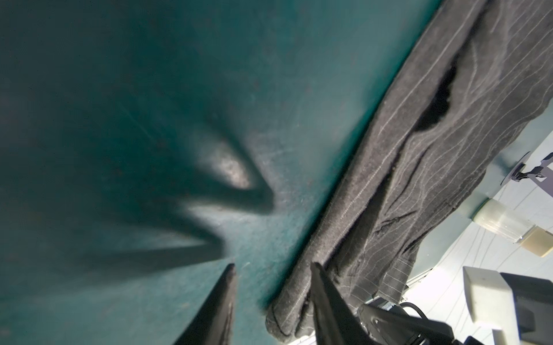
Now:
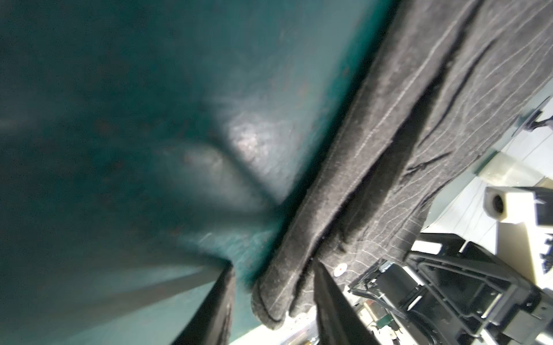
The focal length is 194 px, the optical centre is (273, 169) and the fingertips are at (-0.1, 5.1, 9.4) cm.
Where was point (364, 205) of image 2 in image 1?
[351, 248]
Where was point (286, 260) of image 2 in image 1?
[295, 285]
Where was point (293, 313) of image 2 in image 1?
[298, 334]
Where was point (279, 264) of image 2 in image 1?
[290, 288]
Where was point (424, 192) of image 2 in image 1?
[403, 238]
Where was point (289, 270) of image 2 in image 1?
[297, 293]
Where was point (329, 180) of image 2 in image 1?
[325, 231]
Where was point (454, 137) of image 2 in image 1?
[415, 201]
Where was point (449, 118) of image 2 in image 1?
[409, 189]
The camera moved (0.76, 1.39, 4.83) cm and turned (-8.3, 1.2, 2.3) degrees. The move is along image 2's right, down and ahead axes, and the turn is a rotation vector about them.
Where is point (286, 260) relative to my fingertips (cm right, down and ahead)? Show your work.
In image 1: (295, 285)
Lens distortion: small, but non-square pixels can throw off triangulation
Estimated depth ≈ 9.3 cm
Right of the camera ≈ 0.6 cm
Down from the camera ≈ 4.1 cm
From the fingertips = (right, down, depth) - fingertips = (0.6, 4.1, 9.3) - (-0.1, 5.1, 9.4) = (0.7, -1.0, -0.1) cm
Between the fingers? yes
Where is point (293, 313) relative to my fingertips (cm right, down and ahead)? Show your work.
In image 1: (298, 334)
Lens distortion: small
Corrected for the turn = (298, 334) rotated by (8.3, -1.2, -2.3) degrees = (297, 289)
Disparity in y = 289 - 313 = -24 px
Pixels from centre = 289 - 169 = 120 px
Depth = (focal length · move down - pixels from centre · move ahead) / disparity = (194 · 1.39 - 120 · 4.83) / (-24) = (269.66 - 579.6) / (-24) = -309.94 / (-24) = 12.9 cm
Right of the camera ≈ 1.3 cm
Down from the camera ≈ 9.0 cm
From the fingertips = (right, down, depth) - fingertips = (1.3, 9.0, 12.9) - (-0.1, 5.1, 9.4) = (1.4, 3.9, 3.5) cm
Between the fingers? no
